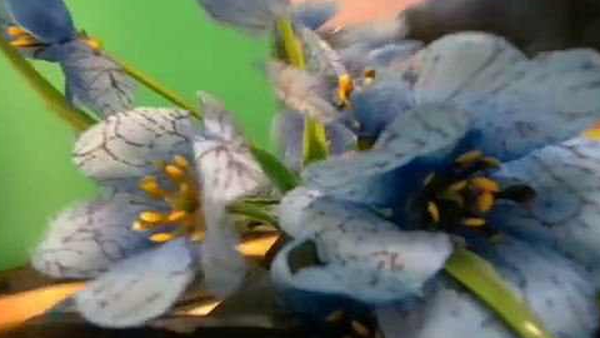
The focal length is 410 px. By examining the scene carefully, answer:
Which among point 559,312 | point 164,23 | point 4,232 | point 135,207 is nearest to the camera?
point 559,312

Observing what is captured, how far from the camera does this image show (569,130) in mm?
74

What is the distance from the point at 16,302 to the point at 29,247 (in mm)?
48

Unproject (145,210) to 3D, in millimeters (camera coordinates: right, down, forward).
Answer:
(-37, 10, 94)

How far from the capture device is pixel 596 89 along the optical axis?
2.77 inches

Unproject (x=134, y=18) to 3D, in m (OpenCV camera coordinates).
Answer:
(-0.170, -0.154, 0.397)

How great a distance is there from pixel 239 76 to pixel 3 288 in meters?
0.310

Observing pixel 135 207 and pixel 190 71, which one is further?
pixel 190 71

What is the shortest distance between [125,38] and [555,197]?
1.352 ft

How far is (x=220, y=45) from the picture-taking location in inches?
17.62

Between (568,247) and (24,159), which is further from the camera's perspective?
(24,159)

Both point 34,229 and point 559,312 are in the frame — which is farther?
point 34,229

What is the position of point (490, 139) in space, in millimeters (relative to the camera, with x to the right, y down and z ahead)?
(36, -6, 79)

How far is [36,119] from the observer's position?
35.5 cm

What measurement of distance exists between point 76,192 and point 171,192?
33.4 cm

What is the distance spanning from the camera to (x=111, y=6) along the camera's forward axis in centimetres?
38.6

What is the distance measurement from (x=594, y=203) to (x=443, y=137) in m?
0.028

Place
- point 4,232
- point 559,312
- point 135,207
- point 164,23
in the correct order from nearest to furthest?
point 559,312 < point 135,207 < point 4,232 < point 164,23

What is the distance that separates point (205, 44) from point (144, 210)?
38.0 cm

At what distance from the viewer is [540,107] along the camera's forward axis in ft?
0.241

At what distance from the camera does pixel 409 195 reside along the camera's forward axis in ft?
0.265

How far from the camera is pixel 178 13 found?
0.421 metres

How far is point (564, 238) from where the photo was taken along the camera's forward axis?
0.240 feet
